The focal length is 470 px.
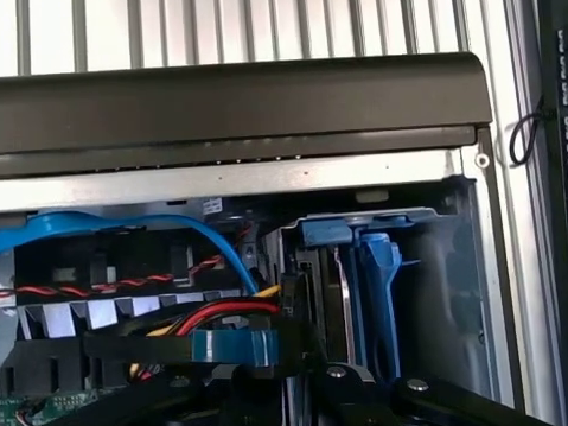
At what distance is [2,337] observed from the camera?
0.953 feet

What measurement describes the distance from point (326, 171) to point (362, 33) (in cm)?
23.6

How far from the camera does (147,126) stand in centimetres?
15.2

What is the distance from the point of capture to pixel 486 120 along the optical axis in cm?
16.6

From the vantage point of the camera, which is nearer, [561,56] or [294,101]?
[294,101]

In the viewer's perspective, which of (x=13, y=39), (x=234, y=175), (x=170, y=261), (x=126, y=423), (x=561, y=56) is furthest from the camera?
(x=561, y=56)

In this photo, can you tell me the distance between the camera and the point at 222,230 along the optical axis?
213mm

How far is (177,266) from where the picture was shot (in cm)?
20.9

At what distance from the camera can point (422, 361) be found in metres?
0.22

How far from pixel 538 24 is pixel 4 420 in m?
0.46

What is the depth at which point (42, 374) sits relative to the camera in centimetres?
21.2

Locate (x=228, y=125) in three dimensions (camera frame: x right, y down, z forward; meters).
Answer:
(-0.019, -0.029, 0.155)

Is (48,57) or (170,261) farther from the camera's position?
(48,57)

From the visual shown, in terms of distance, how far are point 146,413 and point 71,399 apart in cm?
23.5

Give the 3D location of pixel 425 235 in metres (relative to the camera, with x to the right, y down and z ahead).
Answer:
(0.062, 0.010, 0.212)

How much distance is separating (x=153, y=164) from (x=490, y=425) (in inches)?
4.61

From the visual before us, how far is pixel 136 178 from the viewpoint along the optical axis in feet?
0.50

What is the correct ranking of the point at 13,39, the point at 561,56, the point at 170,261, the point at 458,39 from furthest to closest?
the point at 458,39 → the point at 561,56 → the point at 13,39 → the point at 170,261

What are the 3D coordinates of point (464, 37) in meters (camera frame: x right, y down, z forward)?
(0.138, -0.135, 0.366)

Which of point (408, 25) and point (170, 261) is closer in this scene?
point (170, 261)

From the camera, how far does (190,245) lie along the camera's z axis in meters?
0.22

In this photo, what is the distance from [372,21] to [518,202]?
174mm

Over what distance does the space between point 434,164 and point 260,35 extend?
0.23m
